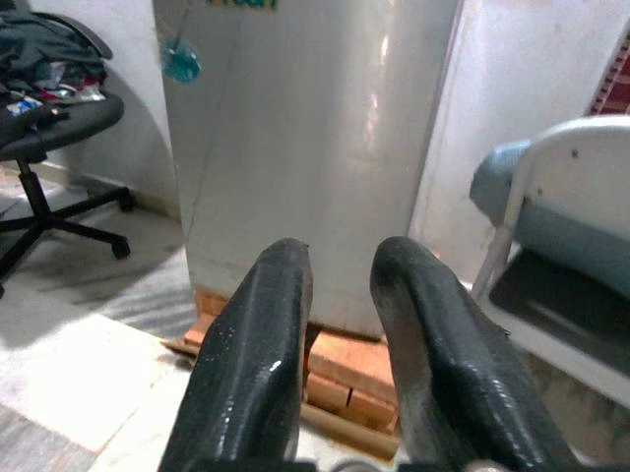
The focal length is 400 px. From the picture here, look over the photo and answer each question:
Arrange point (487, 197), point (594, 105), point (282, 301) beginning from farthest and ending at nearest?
1. point (594, 105)
2. point (487, 197)
3. point (282, 301)

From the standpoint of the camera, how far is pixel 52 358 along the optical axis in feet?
3.240

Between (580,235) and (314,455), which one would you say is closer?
(580,235)

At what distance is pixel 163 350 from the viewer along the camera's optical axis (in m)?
1.026

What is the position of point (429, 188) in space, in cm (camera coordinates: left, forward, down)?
(-30.6, 107.4, -12.9)

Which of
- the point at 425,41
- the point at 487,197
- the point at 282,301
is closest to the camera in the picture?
the point at 282,301

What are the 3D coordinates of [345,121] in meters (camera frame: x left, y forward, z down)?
(-0.045, 0.612, -0.176)

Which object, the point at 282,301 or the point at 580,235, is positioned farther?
the point at 580,235

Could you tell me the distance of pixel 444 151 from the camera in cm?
101.1

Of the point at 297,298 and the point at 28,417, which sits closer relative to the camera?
the point at 297,298

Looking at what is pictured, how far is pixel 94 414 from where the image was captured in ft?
2.874

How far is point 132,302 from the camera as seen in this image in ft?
3.804

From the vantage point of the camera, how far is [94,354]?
3.289 ft

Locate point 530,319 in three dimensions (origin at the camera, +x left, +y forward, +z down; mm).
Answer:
(-349, 645, 135)

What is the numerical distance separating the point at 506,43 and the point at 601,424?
2.754ft

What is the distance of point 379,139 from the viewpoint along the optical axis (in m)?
0.612

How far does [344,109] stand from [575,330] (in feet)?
1.642

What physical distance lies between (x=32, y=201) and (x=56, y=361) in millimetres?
577

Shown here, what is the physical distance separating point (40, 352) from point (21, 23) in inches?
34.79

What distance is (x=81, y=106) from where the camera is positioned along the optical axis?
1111mm

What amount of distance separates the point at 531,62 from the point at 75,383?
4.123ft

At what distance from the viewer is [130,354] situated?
100.9cm

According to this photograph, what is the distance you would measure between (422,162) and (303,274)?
0.594m
